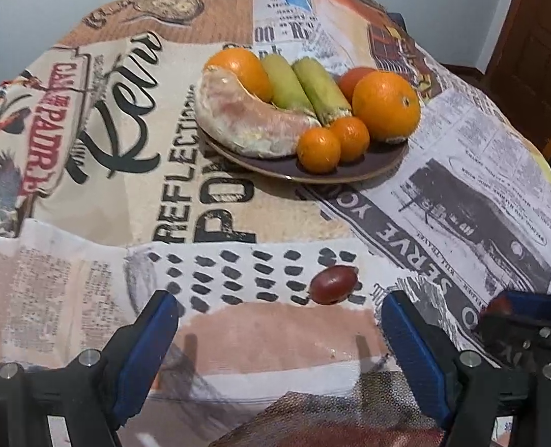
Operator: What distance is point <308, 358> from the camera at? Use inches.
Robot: About 5.8 inches.
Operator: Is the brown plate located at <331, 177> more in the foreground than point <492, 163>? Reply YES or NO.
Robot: YES
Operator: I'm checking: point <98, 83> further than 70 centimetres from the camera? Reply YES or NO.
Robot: NO
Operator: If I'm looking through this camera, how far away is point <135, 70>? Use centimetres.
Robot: Somewhere near 30.7 centimetres.
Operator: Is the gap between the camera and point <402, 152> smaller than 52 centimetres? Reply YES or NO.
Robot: YES
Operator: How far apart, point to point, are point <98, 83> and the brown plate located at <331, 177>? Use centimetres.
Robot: Around 29.9 centimetres.
